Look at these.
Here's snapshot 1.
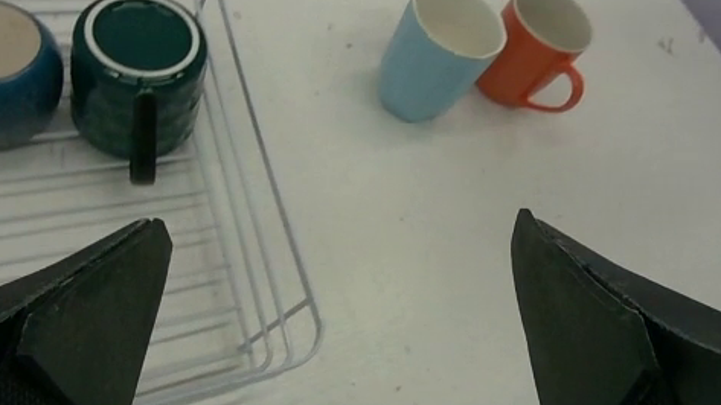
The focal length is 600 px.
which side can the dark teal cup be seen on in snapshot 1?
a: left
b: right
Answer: a: left
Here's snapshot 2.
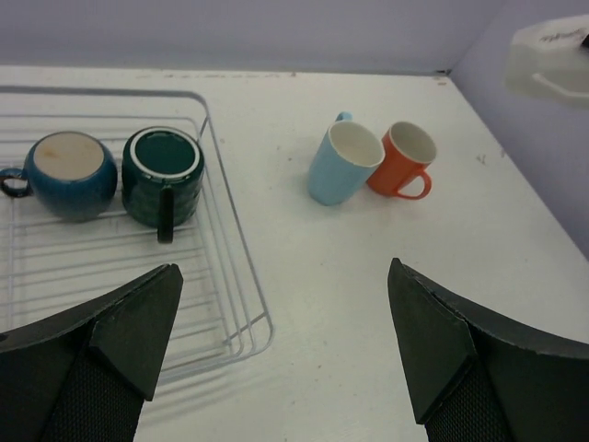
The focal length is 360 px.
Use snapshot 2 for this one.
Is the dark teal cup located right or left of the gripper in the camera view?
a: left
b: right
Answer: a: left
